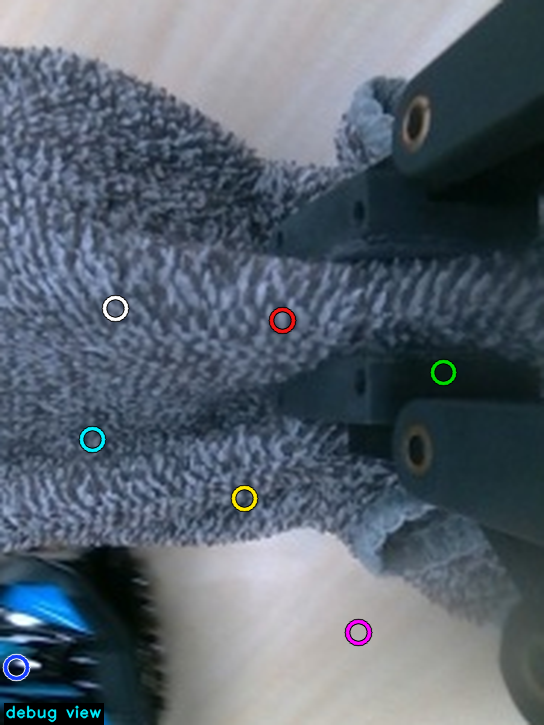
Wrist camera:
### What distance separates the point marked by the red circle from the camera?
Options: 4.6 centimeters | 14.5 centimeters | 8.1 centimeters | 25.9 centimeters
8.1 centimeters

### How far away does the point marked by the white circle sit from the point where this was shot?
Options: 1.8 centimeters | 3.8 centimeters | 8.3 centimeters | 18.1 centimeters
8.3 centimeters

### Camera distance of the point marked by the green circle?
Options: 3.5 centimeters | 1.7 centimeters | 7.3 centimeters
7.3 centimeters

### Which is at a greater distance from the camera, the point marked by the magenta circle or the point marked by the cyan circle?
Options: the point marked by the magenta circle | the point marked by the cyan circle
the point marked by the magenta circle

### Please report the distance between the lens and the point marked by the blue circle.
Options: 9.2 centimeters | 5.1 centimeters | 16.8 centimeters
16.8 centimeters

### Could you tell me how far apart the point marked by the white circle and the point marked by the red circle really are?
2.2 centimeters

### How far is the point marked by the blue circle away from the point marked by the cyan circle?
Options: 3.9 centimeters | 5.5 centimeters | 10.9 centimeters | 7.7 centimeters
10.9 centimeters

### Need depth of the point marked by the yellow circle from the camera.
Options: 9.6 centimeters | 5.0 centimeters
9.6 centimeters

